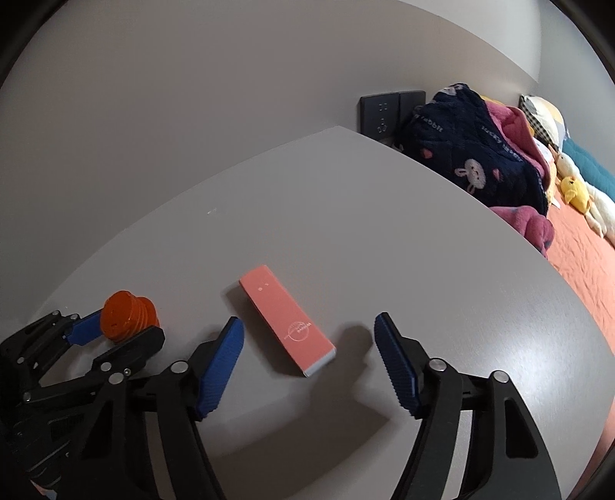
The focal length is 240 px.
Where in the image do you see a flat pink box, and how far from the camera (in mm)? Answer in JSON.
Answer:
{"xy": [283, 324], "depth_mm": 116}

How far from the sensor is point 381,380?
110 mm

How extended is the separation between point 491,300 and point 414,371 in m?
0.105

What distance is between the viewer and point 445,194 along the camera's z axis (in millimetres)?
192

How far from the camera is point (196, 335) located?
13.6cm

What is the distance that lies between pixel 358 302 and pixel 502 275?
118 mm

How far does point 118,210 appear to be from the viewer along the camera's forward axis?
198 millimetres

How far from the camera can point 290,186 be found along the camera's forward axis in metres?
0.217

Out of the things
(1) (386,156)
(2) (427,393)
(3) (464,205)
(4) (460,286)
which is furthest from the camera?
(1) (386,156)

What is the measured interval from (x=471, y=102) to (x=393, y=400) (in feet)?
1.404

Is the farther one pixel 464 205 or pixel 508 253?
pixel 464 205

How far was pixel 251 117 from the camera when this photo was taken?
0.750 ft

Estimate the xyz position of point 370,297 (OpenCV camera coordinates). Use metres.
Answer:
(0.038, 0.023, 0.141)

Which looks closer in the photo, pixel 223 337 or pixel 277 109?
pixel 223 337

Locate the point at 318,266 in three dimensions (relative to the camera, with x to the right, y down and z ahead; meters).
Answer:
(0.006, 0.005, 0.159)

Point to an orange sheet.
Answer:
(587, 245)

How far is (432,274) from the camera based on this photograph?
144 mm

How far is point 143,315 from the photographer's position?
0.118 metres

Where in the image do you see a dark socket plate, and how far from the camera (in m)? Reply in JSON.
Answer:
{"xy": [391, 111], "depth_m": 0.321}

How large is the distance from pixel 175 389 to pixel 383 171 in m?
0.238
